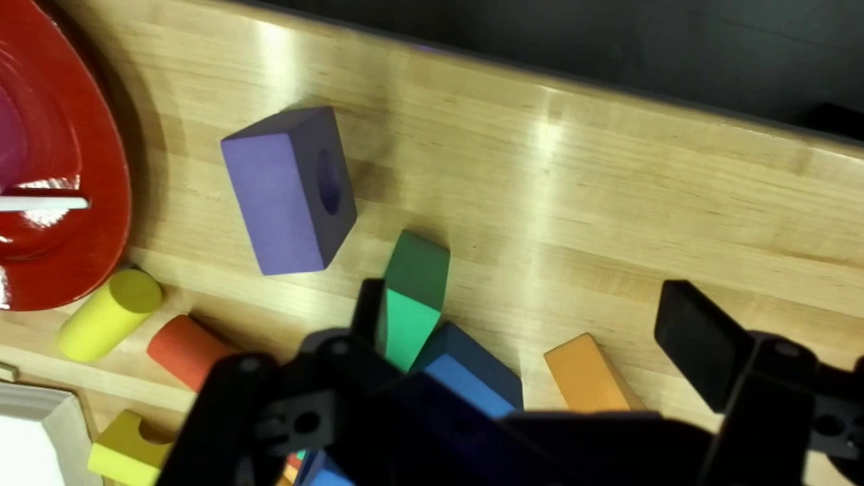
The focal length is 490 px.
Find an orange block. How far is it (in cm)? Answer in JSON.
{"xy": [585, 377], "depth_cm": 34.2}
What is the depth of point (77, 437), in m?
0.45
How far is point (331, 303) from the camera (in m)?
0.36
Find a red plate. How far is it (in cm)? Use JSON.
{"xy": [101, 169], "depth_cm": 32.0}
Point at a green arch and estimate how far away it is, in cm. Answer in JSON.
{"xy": [411, 327], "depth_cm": 27.3}
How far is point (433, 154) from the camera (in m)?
0.31
